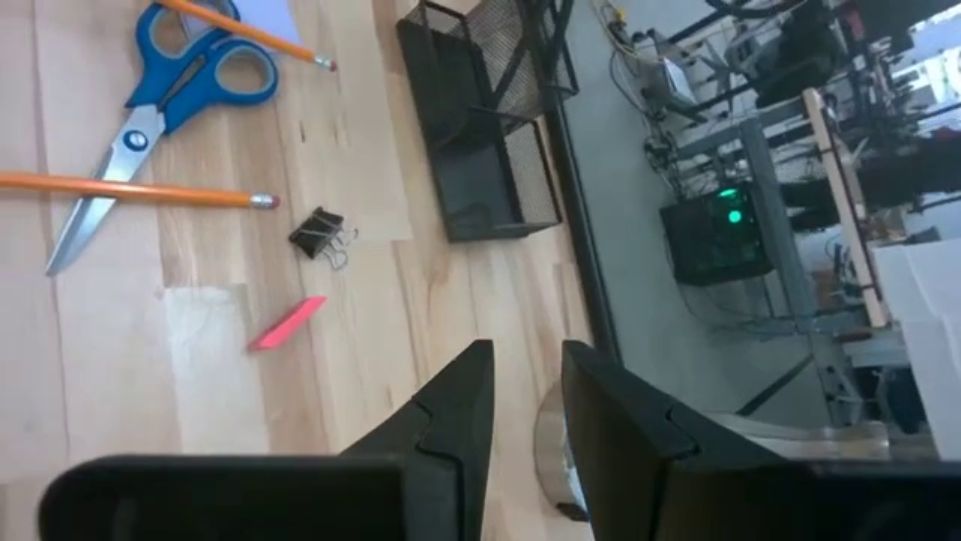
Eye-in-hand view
the pencil at (15, 181) left-right relation to gripper:
left
the steel scissor blade at (135, 142) horizontal side vs hand:
left
Image-frame vertical shift to point the jaws at the steel scissor blade at (135, 142):
up
